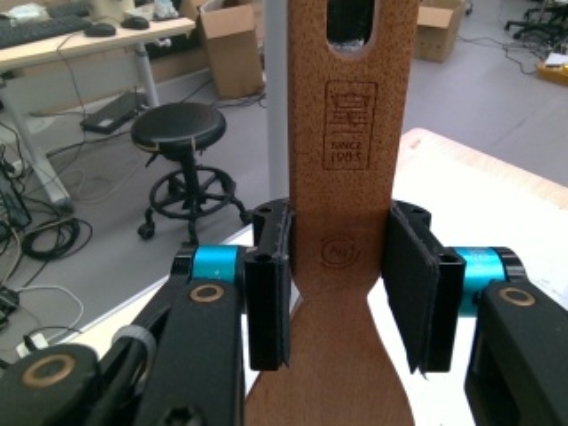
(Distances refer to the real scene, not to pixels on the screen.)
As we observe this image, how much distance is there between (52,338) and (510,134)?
2.337 m

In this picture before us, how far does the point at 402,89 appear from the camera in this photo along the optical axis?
0.273 feet

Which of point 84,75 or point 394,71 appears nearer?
point 394,71

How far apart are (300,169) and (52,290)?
149.4 centimetres

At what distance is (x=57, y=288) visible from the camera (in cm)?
133.5

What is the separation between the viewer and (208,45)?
2.146 meters

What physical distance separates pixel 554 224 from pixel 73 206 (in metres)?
1.695

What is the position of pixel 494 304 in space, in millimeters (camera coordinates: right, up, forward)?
(36, -16, 64)

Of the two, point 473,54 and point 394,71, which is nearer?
point 394,71

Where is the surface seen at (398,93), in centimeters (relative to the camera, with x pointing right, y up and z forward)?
(2.5, 2.6, 8.3)

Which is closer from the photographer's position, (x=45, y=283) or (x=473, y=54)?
(x=45, y=283)

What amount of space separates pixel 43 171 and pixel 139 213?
19.84 inches

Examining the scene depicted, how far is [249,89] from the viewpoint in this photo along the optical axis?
8.149ft

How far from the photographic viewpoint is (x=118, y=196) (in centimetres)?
170.9

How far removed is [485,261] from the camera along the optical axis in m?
0.076

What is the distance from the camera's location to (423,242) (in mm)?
79

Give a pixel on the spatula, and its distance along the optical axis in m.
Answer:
[341, 194], 0.092 m

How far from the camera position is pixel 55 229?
1540 mm
